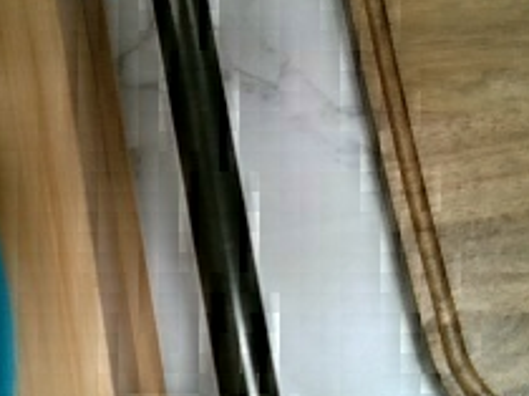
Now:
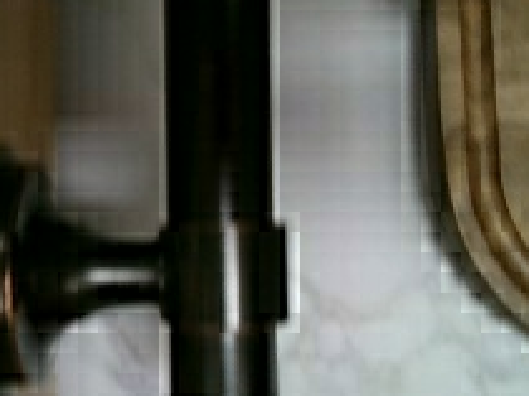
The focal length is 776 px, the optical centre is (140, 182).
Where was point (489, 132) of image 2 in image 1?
[453, 319]
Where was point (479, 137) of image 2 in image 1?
[447, 322]
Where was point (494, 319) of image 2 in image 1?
out of view
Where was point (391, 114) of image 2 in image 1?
[388, 308]
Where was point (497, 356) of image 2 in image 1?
out of view
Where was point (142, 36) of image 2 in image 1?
hidden
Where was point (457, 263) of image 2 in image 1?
out of view
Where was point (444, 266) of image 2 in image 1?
out of view
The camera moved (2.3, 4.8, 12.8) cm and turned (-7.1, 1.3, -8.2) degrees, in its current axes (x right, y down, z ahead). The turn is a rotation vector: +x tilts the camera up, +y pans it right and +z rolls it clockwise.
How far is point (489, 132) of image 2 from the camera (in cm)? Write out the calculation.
Match in image 1: (453, 319)
Lens distortion: small
Corrected for the turn = (453, 319) rotated by (7.1, -1.3, 8.2) degrees = (412, 262)
Shift in y = 262 - 132 = 130 px
Pixels from centre = 262 - 182 = 80 px
Depth = (focal length * move down - pixels from centre * move ahead) / shift = (776 * 4.8 - 80 * 12.8) / 130 = (3724.8 - 1024) / 130 = 2700.8 / 130 = 20.8 cm
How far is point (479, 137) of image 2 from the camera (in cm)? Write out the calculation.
Match in image 1: (447, 322)
Lens distortion: small
Corrected for the turn = (447, 322) rotated by (7.1, -1.3, 8.2) degrees = (406, 264)
Shift in y = 264 - 137 = 127 px
Pixels from centre = 264 - 182 = 82 px
Depth = (focal length * move down - pixels from centre * move ahead) / shift = (776 * 4.8 - 82 * 12.8) / 127 = (3724.8 - 1049.6) / 127 = 2675.2 / 127 = 21.1 cm
